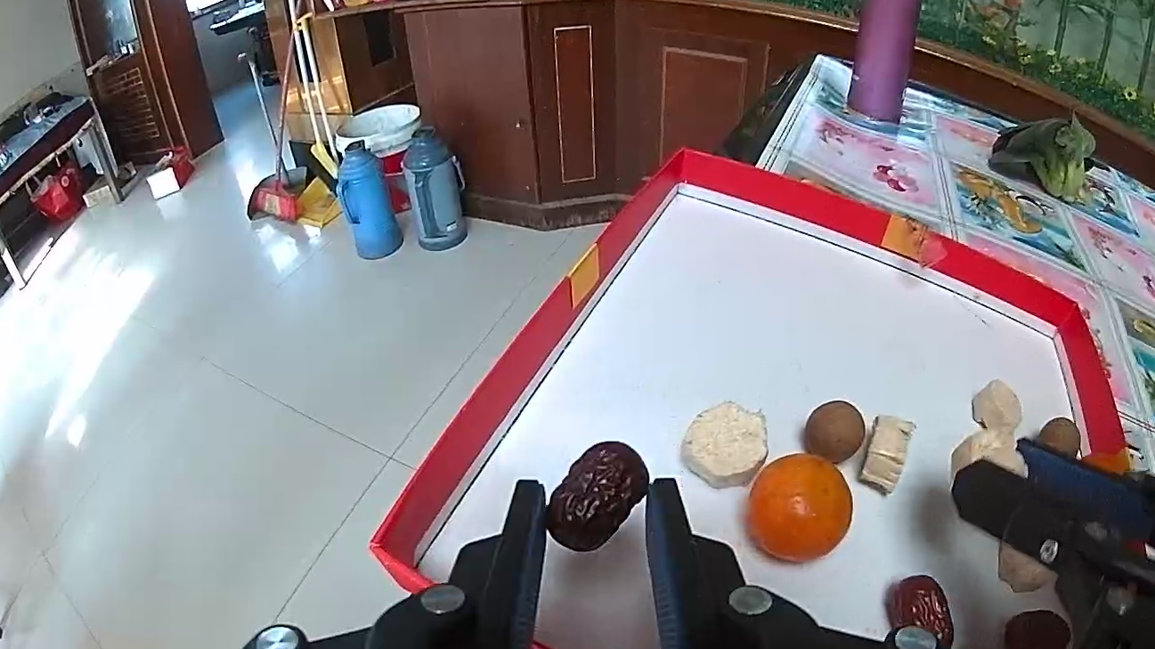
Operator: To push the orange at pixel column 801, row 509 away from the wrinkled dark red date, which side of the orange at pixel column 801, row 509 does my hand go on, right or left, from the camera's view?
Robot: left
Operator: From the camera's view, to catch the wrinkled dark red date before it topples sideways into the orange at pixel column 801, row 509, put the support on its right or left side?
Robot: right
